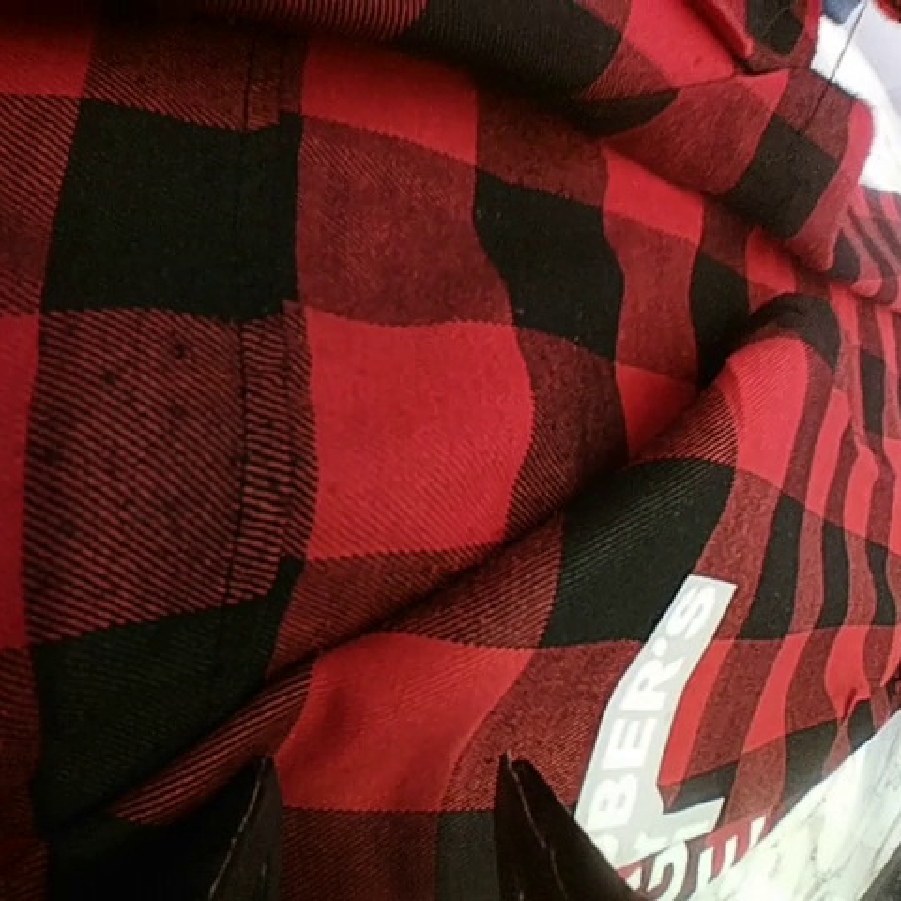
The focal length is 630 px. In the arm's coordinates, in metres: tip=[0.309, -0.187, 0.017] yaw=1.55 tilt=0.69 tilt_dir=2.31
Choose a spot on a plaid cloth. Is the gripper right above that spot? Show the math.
Plaid cloth: at (280, 380)
Going straight down, the gripper lands at: (387, 791)
Gap right in the image ≈ -0.017 m
Gap up in the image ≈ 0.064 m
Image right, in the arm's axes = (cos(yaw), sin(yaw)) = (cos(1.55), sin(1.55)) = (0.021, 1.000)
Image up, in the arm's axes = (-sin(yaw), cos(yaw)) = (-1.000, 0.021)
Move = gap right · image right + gap up · image up = -0.017 · (0.021, 1.000) + 0.064 · (-1.000, 0.021) = (-0.064, -0.016) m
New position = tip + move = (0.309, -0.187) + (-0.064, -0.016) = (0.245, -0.203) m
Distance to move = √((-0.064)² + (-0.016)²) = 0.066 m
Lined up (within 0.02 m)? 0.066 ≥ 0.02, so no
